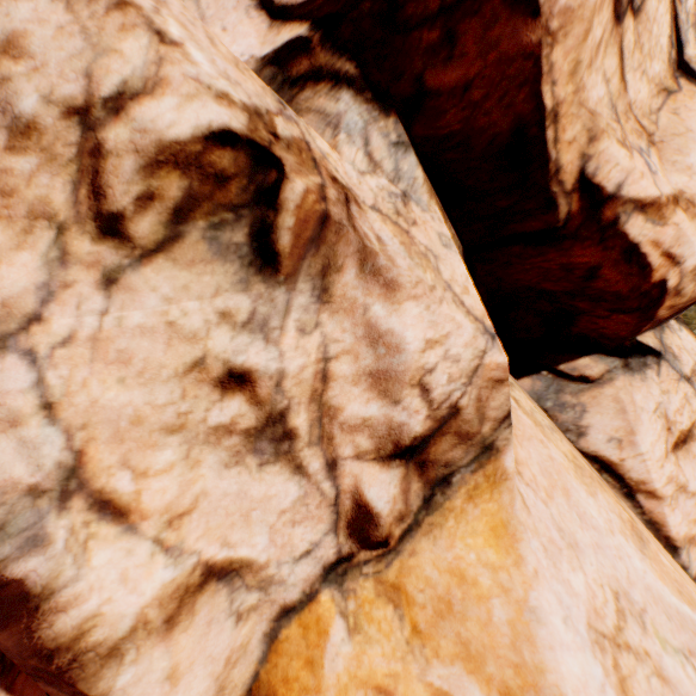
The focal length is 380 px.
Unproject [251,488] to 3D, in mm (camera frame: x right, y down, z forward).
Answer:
(-1171, 1700, 4556)

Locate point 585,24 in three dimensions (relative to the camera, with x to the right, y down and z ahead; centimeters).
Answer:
(317, -432, 523)

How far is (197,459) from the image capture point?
14.2 ft

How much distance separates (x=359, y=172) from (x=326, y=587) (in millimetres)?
5674

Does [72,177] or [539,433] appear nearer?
[72,177]

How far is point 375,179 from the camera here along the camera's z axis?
554cm

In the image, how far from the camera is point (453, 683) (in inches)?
166

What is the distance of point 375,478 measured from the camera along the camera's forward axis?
5.02 meters

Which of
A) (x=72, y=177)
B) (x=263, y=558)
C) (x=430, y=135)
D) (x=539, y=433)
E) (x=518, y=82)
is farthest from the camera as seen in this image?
(x=539, y=433)

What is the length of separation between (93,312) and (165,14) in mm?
3063

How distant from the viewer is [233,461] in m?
4.45

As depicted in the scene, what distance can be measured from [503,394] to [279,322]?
3310 mm

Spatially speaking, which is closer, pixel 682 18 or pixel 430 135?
pixel 430 135

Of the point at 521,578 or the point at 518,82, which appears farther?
the point at 518,82

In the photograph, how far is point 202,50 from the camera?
155 inches

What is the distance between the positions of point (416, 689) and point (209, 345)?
450 centimetres

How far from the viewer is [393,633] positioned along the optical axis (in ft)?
15.3

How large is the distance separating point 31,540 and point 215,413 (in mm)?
1998

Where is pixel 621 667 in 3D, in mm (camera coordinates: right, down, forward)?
(3144, 3691, 4407)

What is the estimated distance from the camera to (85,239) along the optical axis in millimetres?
3519

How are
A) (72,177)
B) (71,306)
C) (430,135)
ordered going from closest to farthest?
(72,177)
(71,306)
(430,135)

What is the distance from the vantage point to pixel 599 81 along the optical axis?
20.4ft

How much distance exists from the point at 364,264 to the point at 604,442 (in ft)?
24.9
